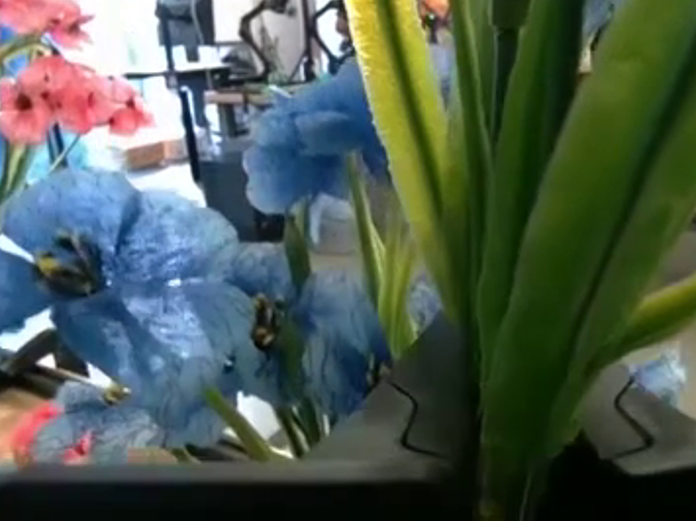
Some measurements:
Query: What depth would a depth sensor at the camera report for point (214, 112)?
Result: Approximately 446.2 centimeters.
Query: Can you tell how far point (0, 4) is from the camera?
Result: Approximately 35.5 centimeters.
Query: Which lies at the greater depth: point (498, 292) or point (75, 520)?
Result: Point (498, 292).
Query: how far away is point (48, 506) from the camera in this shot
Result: Approximately 3.8 centimeters.
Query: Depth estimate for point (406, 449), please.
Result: Approximately 6.2 centimeters.
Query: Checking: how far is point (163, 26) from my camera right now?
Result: Approximately 459.8 centimeters.
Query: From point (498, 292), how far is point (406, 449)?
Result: Approximately 2.5 centimeters.
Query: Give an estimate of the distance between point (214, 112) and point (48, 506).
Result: Approximately 461.6 centimeters.
